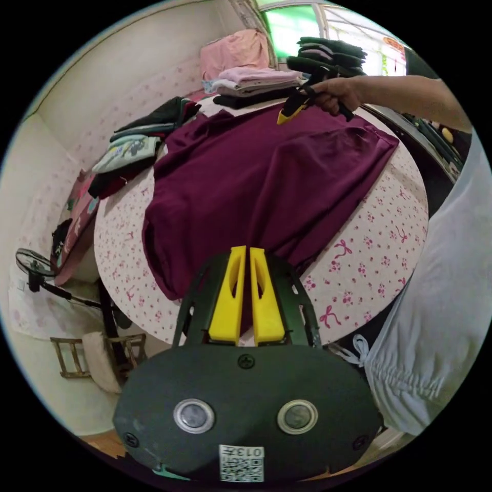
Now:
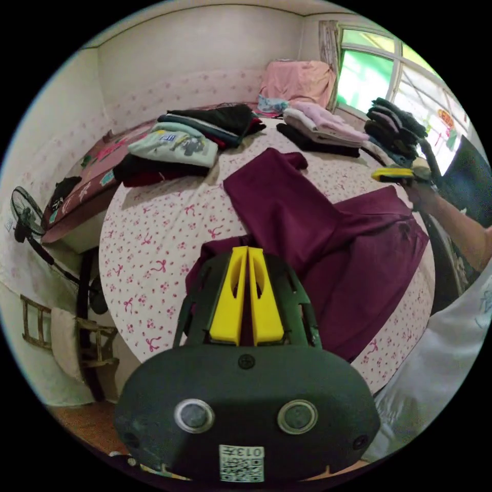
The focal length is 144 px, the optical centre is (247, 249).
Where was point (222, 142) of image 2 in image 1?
[162, 134]
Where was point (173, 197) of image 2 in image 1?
[135, 189]
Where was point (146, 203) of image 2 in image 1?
[118, 203]
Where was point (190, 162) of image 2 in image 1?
[137, 159]
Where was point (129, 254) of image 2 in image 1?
[112, 241]
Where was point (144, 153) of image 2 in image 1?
[104, 168]
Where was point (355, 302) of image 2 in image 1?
[286, 197]
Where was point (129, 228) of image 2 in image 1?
[110, 225]
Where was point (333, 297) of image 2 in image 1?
[258, 200]
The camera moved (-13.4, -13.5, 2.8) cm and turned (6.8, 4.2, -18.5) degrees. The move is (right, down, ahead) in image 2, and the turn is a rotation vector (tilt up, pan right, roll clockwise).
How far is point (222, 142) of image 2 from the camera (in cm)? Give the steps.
Match in image 1: (162, 134)
Lens distortion: too large to triangulate
Estimated depth ≈ 43.9 cm
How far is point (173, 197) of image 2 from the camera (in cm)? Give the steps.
Match in image 1: (135, 189)
Lens distortion: too large to triangulate
Estimated depth ≈ 36.3 cm
